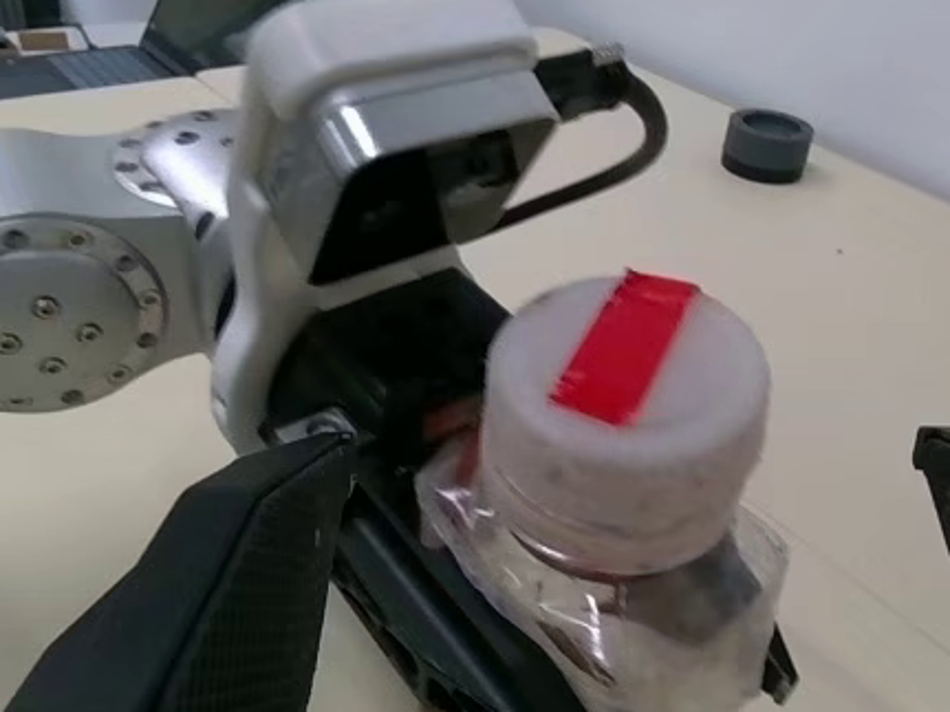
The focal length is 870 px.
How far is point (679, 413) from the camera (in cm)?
11.0
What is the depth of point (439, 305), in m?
0.19
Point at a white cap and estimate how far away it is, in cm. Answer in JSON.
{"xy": [618, 499], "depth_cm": 10.9}
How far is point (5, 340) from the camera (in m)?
0.20
